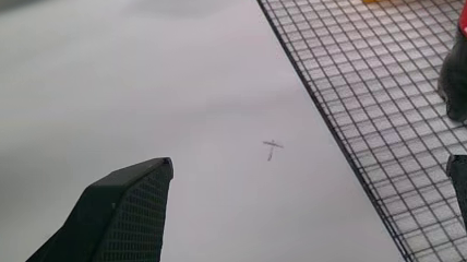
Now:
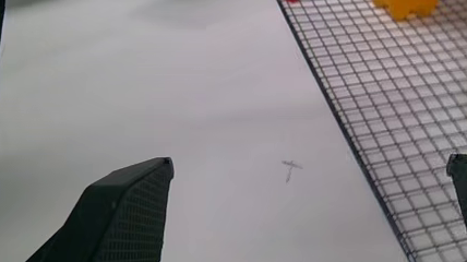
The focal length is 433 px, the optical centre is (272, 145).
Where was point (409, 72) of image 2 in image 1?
[380, 51]
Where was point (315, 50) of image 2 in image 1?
[290, 35]
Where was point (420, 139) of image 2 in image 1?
[393, 113]
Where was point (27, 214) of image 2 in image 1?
[25, 206]
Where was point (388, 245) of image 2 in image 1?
[366, 212]
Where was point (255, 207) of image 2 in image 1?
[241, 186]
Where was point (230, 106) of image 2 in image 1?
[212, 93]
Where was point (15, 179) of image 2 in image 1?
[10, 174]
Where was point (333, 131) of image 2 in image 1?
[310, 111]
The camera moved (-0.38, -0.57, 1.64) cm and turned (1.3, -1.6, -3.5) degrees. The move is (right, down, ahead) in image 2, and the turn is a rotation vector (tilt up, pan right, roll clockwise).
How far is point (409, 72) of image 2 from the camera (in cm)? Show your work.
Same point in image 1: (380, 51)
Lens distortion: small
Corrected for the turn = (380, 51) rotated by (-1.3, 1.6, 3.5) degrees = (398, 68)
Shift in x = 398 - 409 = -11 px
Pixels from centre = 398 - 272 = 126 px
Depth = (focal length * move right - pixels from centre * move ahead) / shift = (433 * (-0.38) - 126 * 1.64) / (-11) = (-164.54 - 206.64) / (-11) = -371.18 / (-11) = 33.7 cm
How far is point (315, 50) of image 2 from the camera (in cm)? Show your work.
Same point in image 1: (290, 35)
Lens distortion: small
Corrected for the turn = (290, 35) rotated by (-1.3, 1.6, 3.5) degrees = (308, 47)
Shift in x = 308 - 315 = -7 px, too small to triangulate
Depth ≈ 35.1 cm
